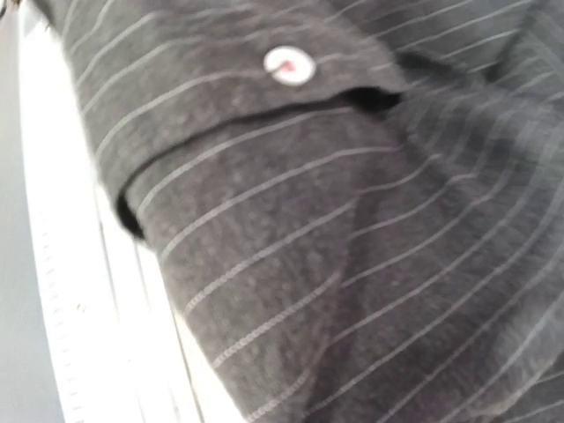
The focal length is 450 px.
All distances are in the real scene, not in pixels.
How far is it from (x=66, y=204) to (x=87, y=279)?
0.068 metres

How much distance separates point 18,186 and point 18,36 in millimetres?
183

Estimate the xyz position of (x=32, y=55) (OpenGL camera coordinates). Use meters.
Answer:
(-0.252, 0.160, -0.413)

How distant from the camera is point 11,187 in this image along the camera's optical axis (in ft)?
1.275

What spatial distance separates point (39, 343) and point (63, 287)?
0.056 m

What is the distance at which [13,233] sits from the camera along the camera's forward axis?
1.232 feet

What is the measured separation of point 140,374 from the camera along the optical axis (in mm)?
282

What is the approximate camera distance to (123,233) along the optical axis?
0.307m

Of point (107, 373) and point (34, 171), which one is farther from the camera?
point (34, 171)

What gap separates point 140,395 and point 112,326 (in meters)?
0.052

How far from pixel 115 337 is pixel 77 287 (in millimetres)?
54

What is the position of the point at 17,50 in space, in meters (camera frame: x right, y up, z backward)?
(-0.283, 0.175, -0.432)

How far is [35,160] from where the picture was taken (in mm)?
375

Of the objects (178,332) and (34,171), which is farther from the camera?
(34,171)

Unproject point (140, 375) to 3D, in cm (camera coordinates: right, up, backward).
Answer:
(-9.1, -10.9, -28.2)

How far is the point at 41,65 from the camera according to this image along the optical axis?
399mm

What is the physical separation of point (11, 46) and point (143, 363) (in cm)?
38.7

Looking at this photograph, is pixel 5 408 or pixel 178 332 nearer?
pixel 178 332

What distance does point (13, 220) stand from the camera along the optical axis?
379 millimetres

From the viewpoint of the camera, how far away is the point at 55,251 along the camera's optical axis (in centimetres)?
34.2

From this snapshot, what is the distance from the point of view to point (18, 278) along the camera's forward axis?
362mm
